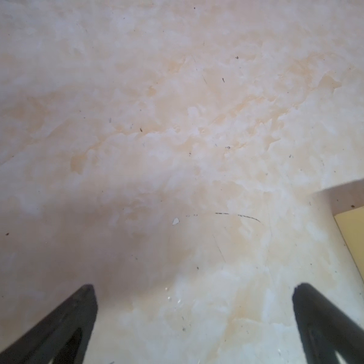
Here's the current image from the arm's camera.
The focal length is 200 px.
| measured depth of the point at column 59, row 206 | 20 centimetres |
| d_depth(the point at column 118, row 40, the table near column 152, row 126) | 4 centimetres |
| the point at column 222, row 300 or the point at column 302, row 65 farther away | the point at column 302, row 65 |
| sensor-to-point at column 133, row 49 distance | 27 centimetres |
| the point at column 19, row 12 camera range | 27 centimetres |
| the point at column 332, row 194 camera depth | 23 centimetres |
